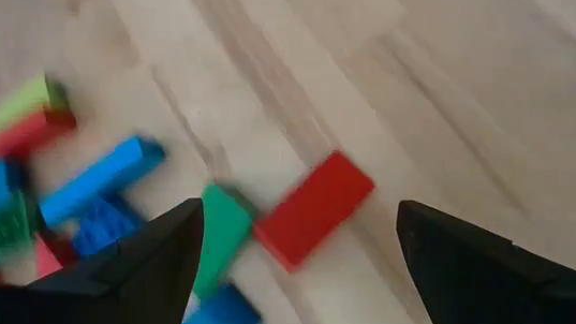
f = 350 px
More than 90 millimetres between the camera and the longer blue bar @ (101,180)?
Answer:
yes
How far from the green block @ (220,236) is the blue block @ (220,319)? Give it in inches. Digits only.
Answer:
1.6
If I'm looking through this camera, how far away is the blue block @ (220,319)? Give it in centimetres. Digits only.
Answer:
16.9
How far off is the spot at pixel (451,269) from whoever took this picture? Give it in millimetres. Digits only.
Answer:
85
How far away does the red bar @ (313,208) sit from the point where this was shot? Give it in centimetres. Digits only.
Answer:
17.1
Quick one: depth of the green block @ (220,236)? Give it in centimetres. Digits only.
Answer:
17.5
